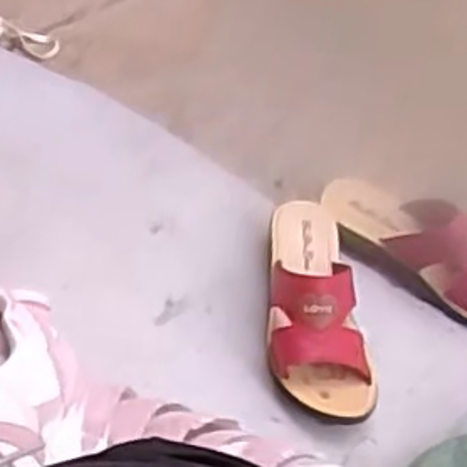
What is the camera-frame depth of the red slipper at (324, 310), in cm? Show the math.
Edges: (291, 201), (336, 420)
Real span across the view ≈ 20.3 cm
Span in the image = sqrt((336 - 291)^2 + (420 - 201)^2) = 224 px
Focal length ≈ 970 px
Depth = focal length * real span / span in the image = 970 * 20.3 / 224 = 87.9 cm
